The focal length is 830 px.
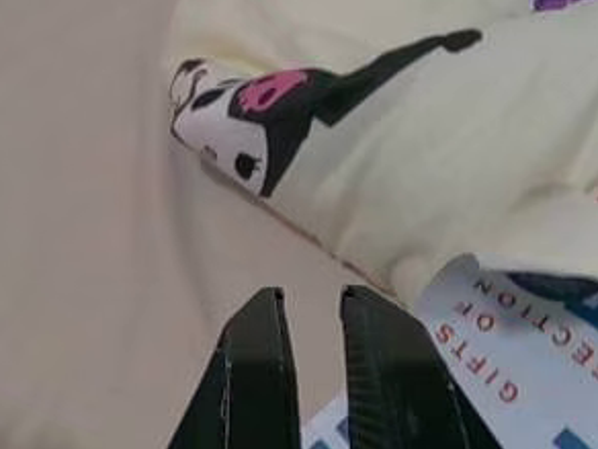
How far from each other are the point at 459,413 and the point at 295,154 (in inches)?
14.34

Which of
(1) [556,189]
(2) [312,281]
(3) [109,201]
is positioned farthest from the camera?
(3) [109,201]

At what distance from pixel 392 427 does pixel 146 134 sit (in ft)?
1.820

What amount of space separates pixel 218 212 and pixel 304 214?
0.092 meters

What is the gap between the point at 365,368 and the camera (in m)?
0.091

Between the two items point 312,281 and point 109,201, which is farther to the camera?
point 109,201

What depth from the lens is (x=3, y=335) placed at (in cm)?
53.2

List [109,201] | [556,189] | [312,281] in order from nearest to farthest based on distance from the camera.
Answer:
[556,189]
[312,281]
[109,201]

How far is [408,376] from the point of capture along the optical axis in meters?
0.086

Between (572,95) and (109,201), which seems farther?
(109,201)

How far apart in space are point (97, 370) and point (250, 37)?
0.770 ft

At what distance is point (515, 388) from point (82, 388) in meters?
0.255

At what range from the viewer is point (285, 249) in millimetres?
494

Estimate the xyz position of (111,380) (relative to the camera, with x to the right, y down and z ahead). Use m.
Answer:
(-0.109, 0.090, 0.478)

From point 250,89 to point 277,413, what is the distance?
0.400m

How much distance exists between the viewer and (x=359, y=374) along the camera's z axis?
93 mm

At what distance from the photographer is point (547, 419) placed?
332 mm

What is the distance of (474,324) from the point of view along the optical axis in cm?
36.6

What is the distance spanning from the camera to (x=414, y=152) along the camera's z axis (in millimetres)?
396

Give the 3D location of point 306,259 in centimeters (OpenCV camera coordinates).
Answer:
(0.3, 2.0, 48.3)

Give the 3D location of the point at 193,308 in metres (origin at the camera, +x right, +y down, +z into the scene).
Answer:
(-0.063, 0.049, 0.491)

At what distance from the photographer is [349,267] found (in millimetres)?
468

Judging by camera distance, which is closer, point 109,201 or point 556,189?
point 556,189
